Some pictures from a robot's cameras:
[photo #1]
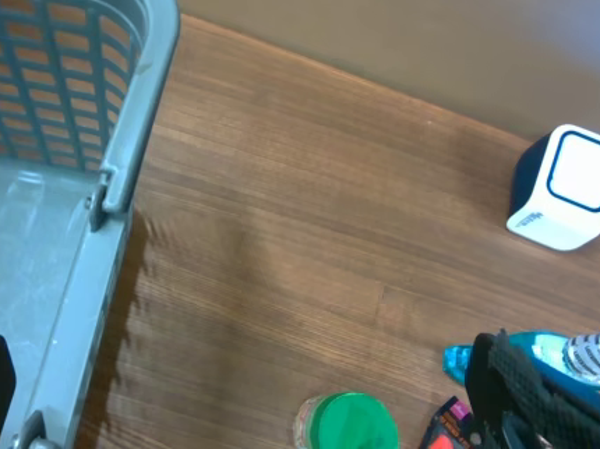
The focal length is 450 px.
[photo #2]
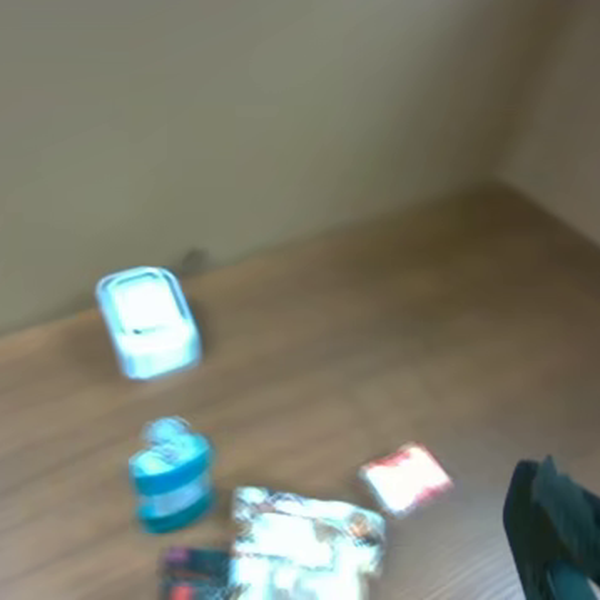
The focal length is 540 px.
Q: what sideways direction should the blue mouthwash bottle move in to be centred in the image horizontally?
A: Right
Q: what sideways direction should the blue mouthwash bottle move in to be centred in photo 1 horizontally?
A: Left
